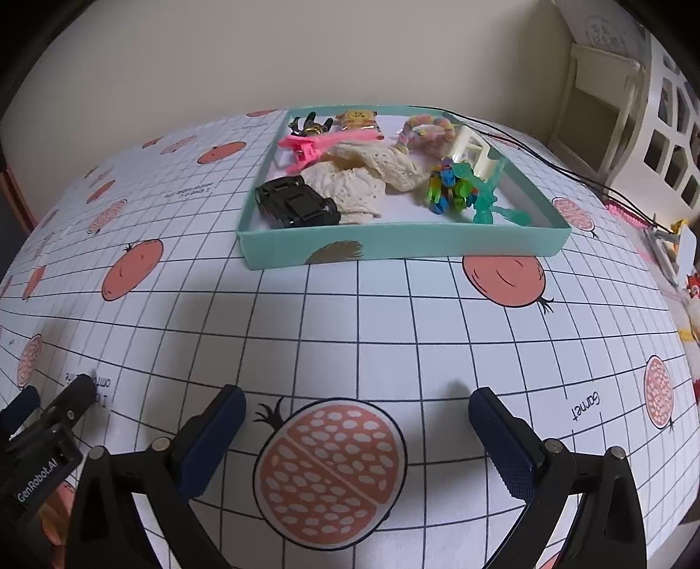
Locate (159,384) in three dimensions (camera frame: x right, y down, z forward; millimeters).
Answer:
(-106, 41, 114)

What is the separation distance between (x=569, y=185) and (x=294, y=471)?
451 mm

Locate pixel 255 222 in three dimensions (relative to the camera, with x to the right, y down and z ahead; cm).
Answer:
(-6.7, -5.9, 16.7)

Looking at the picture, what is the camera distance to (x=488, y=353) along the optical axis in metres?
0.13

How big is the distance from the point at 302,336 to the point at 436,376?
0.07m

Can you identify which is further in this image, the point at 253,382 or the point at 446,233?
the point at 446,233

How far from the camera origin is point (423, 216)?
0.19 metres

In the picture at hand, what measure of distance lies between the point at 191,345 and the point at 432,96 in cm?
60.0

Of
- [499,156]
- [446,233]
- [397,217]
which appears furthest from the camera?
[499,156]

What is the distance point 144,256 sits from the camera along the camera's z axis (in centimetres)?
17.2

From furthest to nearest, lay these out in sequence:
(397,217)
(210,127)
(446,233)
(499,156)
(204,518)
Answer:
1. (210,127)
2. (499,156)
3. (397,217)
4. (446,233)
5. (204,518)

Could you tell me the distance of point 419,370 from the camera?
0.12m

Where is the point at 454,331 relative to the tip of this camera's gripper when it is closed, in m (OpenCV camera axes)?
(0.051, -0.024, 0.006)

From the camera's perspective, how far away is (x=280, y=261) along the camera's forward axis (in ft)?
0.50

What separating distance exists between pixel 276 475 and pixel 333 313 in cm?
8.6

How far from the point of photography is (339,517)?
0.278 ft

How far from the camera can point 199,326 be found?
0.445ft

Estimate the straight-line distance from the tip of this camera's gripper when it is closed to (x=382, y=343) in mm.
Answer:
23

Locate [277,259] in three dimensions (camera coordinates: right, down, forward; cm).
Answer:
(-4.5, -2.9, 15.1)

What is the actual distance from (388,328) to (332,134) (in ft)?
0.61

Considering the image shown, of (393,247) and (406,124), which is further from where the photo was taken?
(406,124)

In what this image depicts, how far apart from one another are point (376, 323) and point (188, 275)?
0.428 ft

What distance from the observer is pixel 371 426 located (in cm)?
10.8

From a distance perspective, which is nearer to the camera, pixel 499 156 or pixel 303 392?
pixel 303 392

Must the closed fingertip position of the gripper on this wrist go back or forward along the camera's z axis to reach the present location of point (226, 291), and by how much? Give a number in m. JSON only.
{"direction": "forward", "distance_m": 0.020}

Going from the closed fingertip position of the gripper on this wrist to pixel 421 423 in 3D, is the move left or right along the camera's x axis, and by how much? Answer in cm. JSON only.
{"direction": "right", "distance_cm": 2.8}

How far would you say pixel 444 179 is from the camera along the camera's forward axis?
0.535 ft
